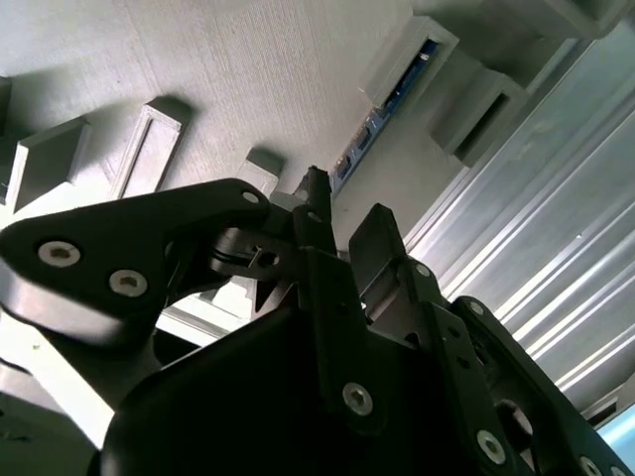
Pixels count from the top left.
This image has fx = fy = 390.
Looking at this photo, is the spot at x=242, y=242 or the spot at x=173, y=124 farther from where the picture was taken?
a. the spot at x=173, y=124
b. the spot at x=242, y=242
a. the spot at x=173, y=124

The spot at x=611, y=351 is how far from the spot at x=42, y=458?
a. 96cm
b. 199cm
b. 199cm

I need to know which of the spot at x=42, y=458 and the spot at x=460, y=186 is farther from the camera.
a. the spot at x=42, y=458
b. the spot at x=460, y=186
a. the spot at x=42, y=458

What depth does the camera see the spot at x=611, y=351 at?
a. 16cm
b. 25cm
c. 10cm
b. 25cm

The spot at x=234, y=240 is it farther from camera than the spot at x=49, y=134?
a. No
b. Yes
a. No

